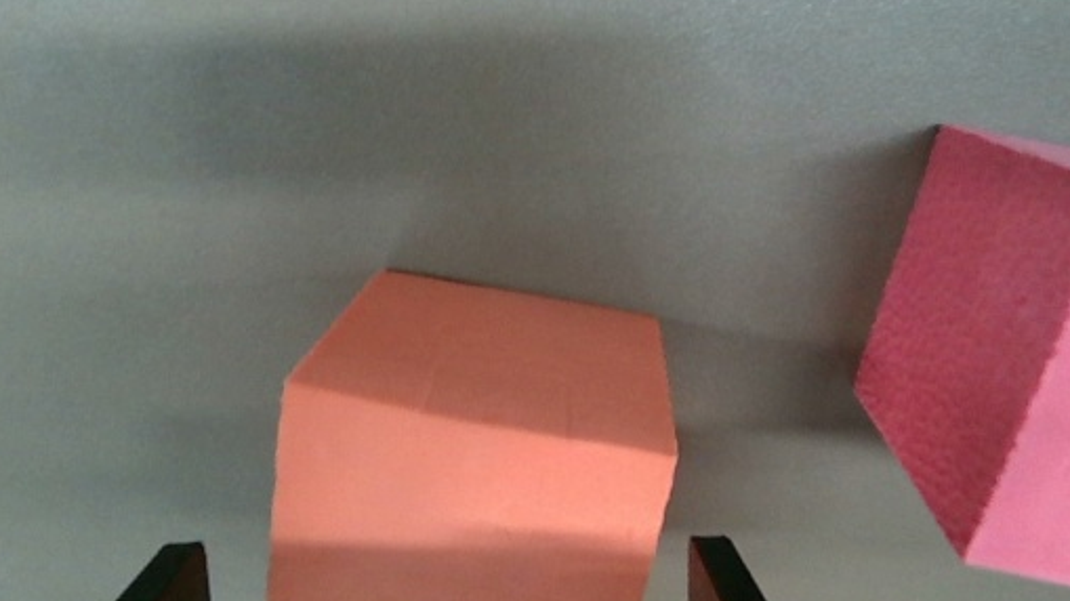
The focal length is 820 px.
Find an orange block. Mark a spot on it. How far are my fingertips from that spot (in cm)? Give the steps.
Where the fingertips would meet: pixel (449, 553), depth ~ 16.4 cm
Orange block: pixel (478, 463), depth ~ 12.4 cm
Forward = object depth - fingertip depth = 12.4 - 16.4 = -4.0 cm
Right of the fingertips ~ 0.7 cm
Down from the fingertips ~ -2.8 cm
Straight-line distance = sqrt(forward**2 + right**2 + down**2) = sqrt((-4.0)**2 + 0.7**2 + (-2.8)**2) = 4.9 cm
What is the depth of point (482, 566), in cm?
12.8
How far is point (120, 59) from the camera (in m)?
0.169
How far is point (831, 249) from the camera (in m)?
0.165
